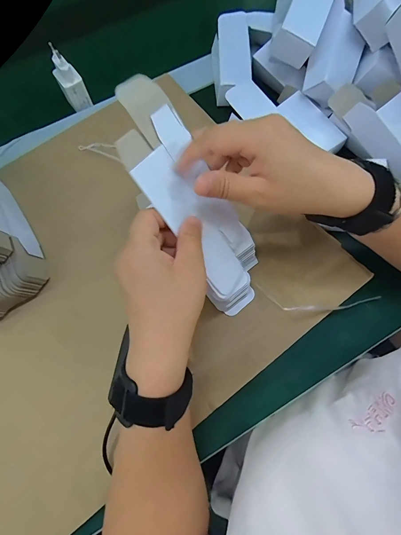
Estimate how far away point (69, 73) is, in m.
0.365
